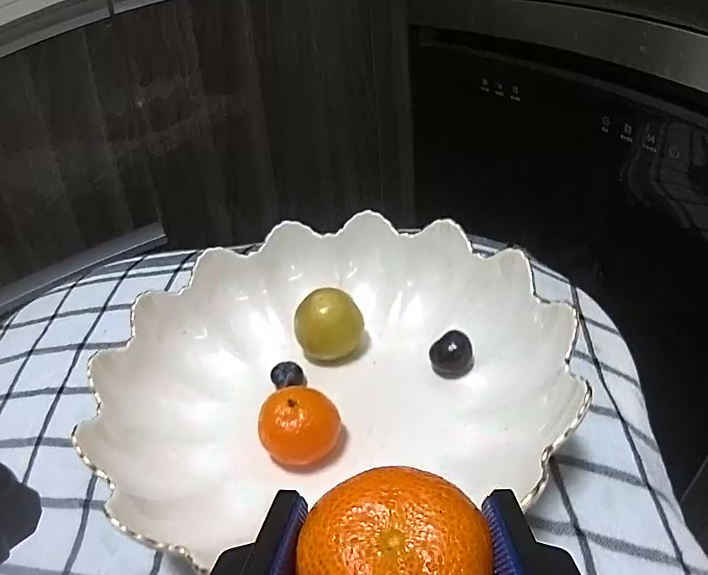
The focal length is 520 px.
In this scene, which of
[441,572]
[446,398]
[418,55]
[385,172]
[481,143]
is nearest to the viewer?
[441,572]

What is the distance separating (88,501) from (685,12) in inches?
23.15

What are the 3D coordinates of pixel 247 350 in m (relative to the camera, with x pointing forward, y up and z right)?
(0.375, -0.045, -0.079)

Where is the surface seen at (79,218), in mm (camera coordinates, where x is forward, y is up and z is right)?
(663, 110, -391)

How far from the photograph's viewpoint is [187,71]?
2.107ft

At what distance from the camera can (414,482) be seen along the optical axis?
10.1 cm

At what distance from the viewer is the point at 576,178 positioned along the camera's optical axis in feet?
1.74

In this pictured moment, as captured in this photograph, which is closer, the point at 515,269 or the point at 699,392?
the point at 515,269

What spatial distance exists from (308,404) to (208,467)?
0.257ft

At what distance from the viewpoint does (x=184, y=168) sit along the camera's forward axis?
0.71m

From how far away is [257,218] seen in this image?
31.69 inches

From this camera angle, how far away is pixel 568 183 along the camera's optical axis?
54.4 centimetres

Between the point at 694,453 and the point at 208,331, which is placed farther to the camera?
the point at 694,453

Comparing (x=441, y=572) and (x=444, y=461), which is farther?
(x=444, y=461)

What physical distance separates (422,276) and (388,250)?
34 mm

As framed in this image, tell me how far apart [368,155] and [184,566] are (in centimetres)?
71.0

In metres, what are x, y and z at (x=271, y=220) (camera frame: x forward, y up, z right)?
(0.817, 0.108, -0.132)

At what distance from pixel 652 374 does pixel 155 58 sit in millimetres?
730

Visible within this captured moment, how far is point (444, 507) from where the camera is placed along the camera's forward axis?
0.10 m

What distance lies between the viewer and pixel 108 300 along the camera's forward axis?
0.47 meters

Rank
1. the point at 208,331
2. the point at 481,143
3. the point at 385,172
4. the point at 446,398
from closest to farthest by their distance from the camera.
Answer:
the point at 446,398
the point at 208,331
the point at 481,143
the point at 385,172

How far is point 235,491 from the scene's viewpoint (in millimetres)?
277

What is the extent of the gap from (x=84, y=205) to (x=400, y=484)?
2.298 feet
